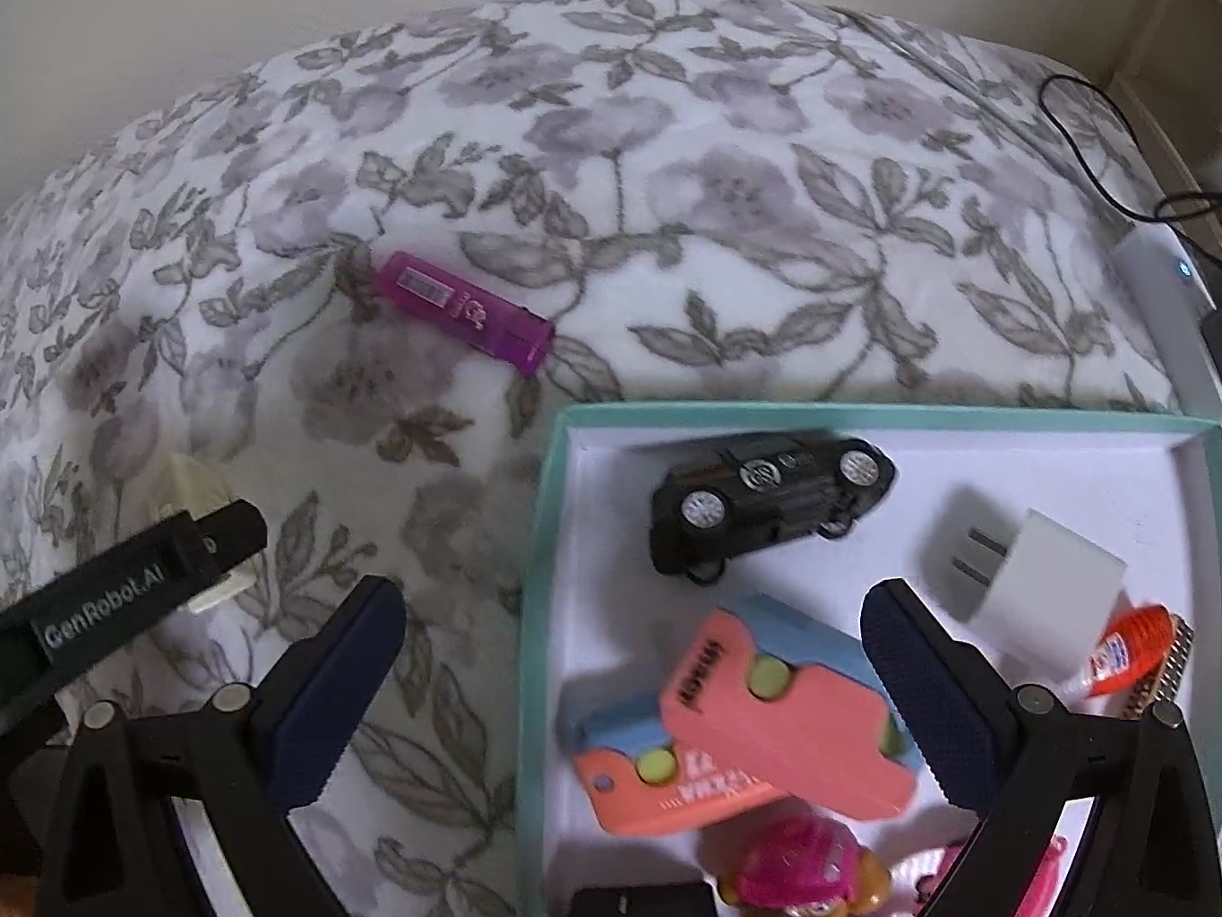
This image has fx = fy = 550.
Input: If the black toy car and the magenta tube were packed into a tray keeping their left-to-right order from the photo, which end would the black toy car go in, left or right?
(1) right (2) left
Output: (1) right
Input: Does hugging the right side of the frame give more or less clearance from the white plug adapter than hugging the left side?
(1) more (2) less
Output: (2) less
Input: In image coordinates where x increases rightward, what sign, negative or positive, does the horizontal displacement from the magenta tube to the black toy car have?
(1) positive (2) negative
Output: (1) positive
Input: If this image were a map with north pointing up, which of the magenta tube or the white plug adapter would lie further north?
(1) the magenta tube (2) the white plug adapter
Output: (1) the magenta tube
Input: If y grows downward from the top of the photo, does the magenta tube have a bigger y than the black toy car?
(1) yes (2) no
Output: (2) no
